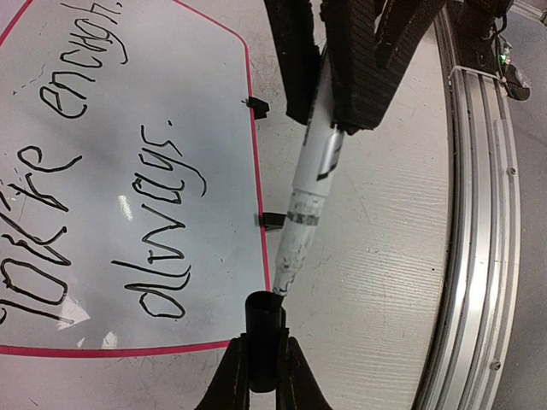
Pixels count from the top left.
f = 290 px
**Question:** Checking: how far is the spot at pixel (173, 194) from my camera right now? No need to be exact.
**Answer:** Looks like 10 inches.

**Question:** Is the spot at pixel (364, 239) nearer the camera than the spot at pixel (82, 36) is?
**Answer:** No

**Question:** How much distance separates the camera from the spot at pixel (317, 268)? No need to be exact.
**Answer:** 12 inches, roughly.

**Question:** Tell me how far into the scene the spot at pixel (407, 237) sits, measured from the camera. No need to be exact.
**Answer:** I'd estimate 12 inches.

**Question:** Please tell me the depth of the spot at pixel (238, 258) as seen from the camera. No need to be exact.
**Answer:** It's 11 inches away.

